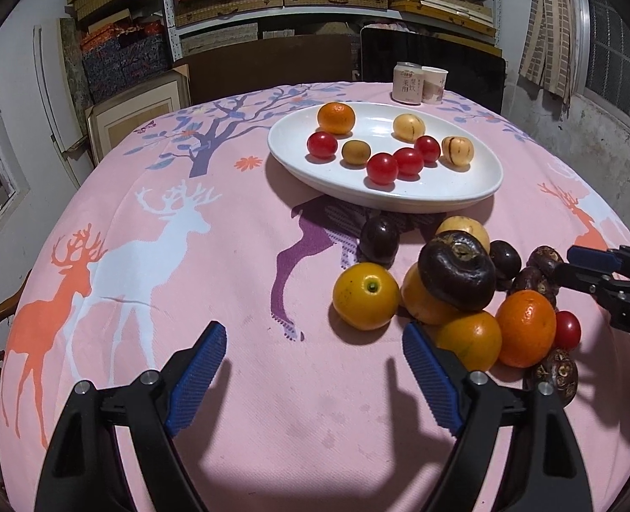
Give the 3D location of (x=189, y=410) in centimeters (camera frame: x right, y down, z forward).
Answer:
(-4.2, 5.1, 6.8)

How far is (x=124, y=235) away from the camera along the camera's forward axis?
0.661 ft

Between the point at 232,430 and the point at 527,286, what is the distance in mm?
202

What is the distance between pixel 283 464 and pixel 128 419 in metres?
0.081

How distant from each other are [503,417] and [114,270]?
26.3 cm

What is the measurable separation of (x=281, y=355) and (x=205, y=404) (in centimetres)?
5.1

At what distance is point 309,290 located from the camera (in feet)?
0.541

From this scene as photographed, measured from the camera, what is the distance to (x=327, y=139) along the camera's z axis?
245 millimetres

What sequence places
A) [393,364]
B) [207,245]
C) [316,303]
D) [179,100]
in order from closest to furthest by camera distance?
[393,364] < [316,303] < [207,245] < [179,100]

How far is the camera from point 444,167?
256mm

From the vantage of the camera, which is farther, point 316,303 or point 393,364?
point 316,303

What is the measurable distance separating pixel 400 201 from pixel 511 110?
1.838 meters

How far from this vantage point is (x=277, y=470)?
9.2 centimetres

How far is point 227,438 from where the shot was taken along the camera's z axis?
0.101m

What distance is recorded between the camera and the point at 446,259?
0.374 feet

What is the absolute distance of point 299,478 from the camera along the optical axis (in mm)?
89

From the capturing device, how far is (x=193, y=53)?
3.006 ft

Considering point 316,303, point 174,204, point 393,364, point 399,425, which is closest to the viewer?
point 399,425

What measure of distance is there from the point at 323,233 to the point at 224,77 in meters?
1.270

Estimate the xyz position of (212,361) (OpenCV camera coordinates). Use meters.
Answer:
(-0.042, 0.044, 0.096)

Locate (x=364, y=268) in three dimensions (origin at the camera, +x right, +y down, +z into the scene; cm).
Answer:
(2.5, 0.6, 13.3)

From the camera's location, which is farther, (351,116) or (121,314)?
(351,116)
